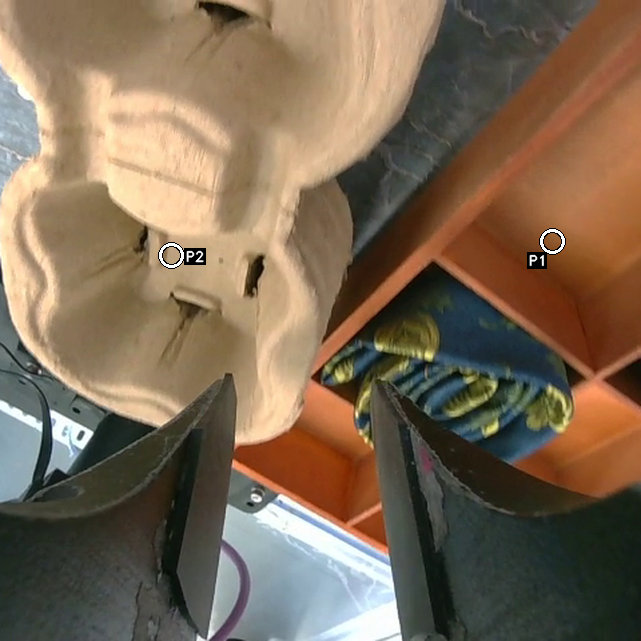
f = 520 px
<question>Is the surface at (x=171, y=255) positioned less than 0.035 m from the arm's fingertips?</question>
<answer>Nope.</answer>
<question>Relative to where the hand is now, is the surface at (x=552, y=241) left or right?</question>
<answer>Right.</answer>
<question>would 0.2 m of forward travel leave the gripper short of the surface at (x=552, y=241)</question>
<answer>Nope.</answer>
